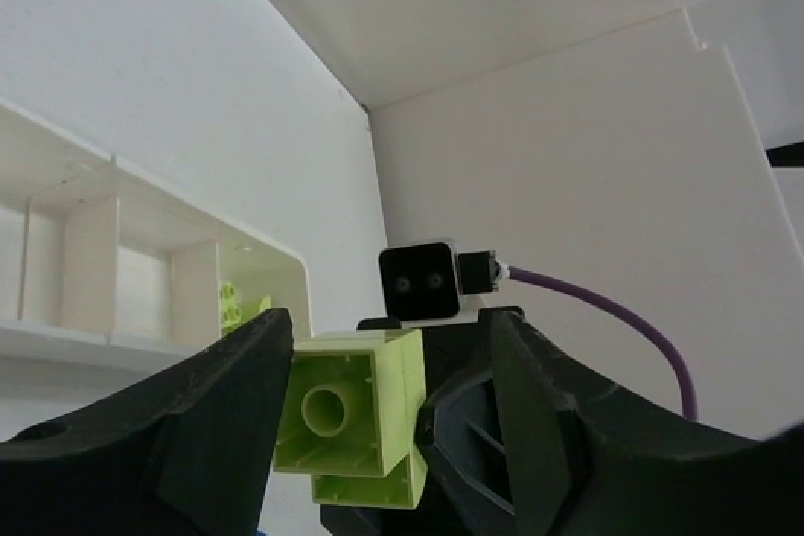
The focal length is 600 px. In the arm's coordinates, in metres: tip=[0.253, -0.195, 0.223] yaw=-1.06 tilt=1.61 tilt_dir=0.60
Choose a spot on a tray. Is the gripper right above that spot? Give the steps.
Tray: pixel (70, 188)
Spot straight below the gripper: left of the picture
Gap right in the picture ≈ 0.007 m
Gap up in the picture ≈ 0.149 m
Picture right, in the arm's axes = (cos(yaw), sin(yaw)) = (cos(-1.06), sin(-1.06)) = (0.489, -0.872)
Picture up, in the arm's axes = (-sin(yaw), cos(yaw)) = (0.872, 0.489)
Move = gap right × picture right + gap up × picture up = 0.007 × (0.489, -0.872) + 0.149 × (0.872, 0.489) = (0.133, 0.067) m
New position = tip + move = (0.253, -0.195) + (0.133, 0.067) = (0.386, -0.128) m
Distance to move = √(0.133² + 0.067²) = 0.149 m
Lined up (within 0.02 m)? 0.149 ≥ 0.02, so no
